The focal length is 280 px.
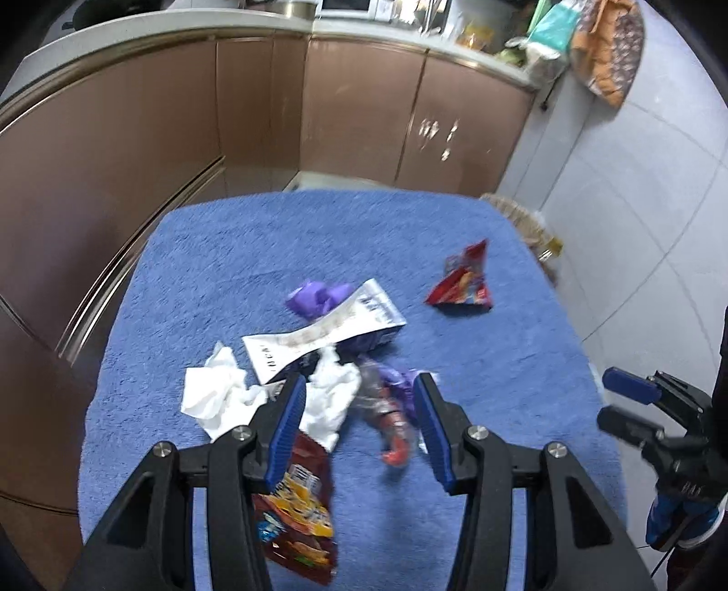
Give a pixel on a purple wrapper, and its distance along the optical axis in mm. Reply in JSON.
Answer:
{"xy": [319, 296], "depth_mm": 227}

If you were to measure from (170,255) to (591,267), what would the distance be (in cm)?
98.8

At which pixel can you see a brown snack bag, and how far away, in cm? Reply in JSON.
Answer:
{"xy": [298, 514], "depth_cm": 12.2}

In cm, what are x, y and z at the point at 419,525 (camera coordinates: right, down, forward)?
(4.6, 17.3, 16.6)

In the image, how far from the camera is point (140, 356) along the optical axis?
0.692ft

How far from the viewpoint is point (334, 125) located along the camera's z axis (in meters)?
0.986

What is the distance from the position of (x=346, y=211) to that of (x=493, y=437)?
0.359 m

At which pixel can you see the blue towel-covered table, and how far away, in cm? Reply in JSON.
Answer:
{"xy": [455, 237], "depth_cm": 38.5}

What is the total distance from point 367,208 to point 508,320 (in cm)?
24.7

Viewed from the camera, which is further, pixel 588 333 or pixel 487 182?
pixel 487 182

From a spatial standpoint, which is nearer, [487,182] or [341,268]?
[341,268]

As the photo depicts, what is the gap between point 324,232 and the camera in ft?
1.135

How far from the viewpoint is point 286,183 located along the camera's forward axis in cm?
106.9

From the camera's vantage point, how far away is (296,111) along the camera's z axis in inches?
35.31

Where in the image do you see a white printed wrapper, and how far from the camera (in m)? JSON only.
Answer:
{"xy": [328, 330], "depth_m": 0.214}

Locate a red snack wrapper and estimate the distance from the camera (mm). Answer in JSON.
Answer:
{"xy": [462, 282], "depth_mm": 271}

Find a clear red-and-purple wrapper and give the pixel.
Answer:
(387, 409)

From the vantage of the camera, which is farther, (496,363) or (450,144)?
(450,144)

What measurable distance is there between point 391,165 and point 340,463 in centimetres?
118.1

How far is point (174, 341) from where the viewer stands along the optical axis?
22.9 cm

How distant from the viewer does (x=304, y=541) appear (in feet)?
0.403

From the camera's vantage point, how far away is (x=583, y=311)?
24.92 inches

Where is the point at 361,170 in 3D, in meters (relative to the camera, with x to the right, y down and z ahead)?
(0.002, -0.608, 1.149)
